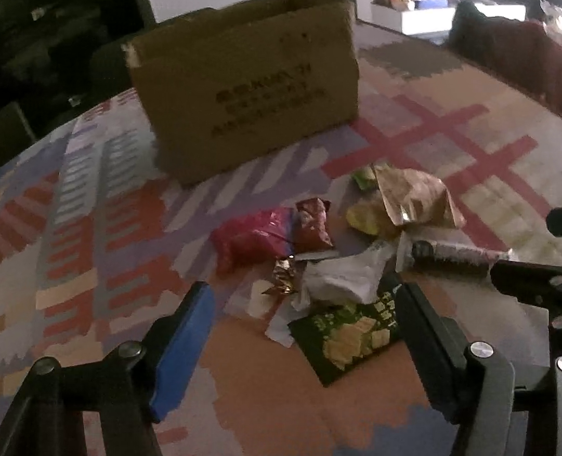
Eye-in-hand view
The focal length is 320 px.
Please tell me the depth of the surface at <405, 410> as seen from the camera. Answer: 6.8 in.
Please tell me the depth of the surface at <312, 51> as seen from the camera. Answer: 11.2 in.
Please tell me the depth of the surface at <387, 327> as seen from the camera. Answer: 7.9 in.
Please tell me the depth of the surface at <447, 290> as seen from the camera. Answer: 8.6 in.
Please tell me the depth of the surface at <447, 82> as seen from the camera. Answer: 16.2 in.
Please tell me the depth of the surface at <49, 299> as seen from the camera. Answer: 11.1 in.
